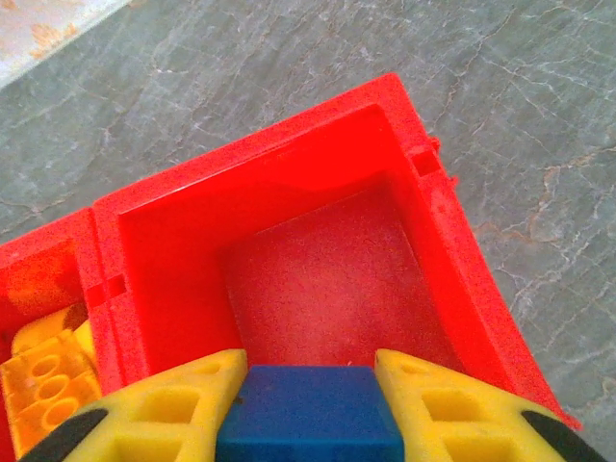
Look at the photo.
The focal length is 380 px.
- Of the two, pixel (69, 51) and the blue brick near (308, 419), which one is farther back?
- Pixel (69, 51)
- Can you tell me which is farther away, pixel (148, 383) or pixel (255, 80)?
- Pixel (255, 80)
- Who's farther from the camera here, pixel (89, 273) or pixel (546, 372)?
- Pixel (546, 372)
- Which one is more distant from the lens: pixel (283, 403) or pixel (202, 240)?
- Pixel (202, 240)
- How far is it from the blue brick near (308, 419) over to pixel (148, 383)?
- Approx. 0.032 m
